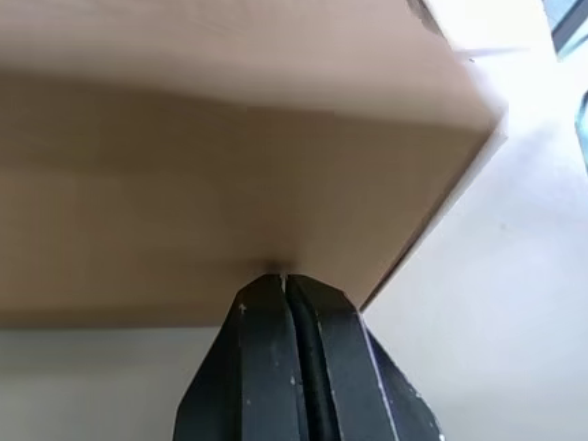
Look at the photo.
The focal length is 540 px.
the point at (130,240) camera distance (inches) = 3.1
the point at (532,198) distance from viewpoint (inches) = 7.2
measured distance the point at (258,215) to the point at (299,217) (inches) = 0.3
